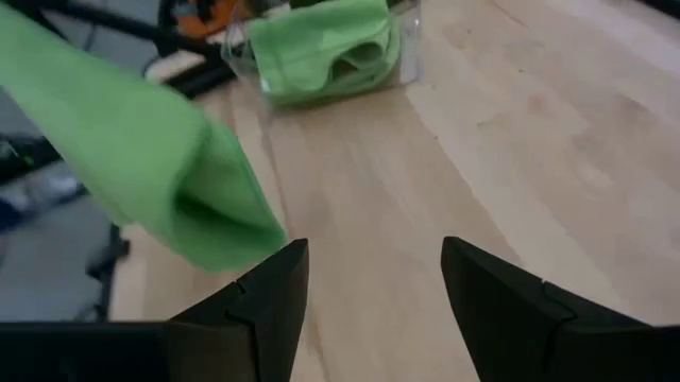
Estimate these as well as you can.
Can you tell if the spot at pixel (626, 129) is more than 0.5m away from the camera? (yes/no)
no

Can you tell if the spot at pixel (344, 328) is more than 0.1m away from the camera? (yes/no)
yes

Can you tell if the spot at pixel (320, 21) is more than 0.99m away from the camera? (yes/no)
no

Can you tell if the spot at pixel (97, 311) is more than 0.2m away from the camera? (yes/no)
yes

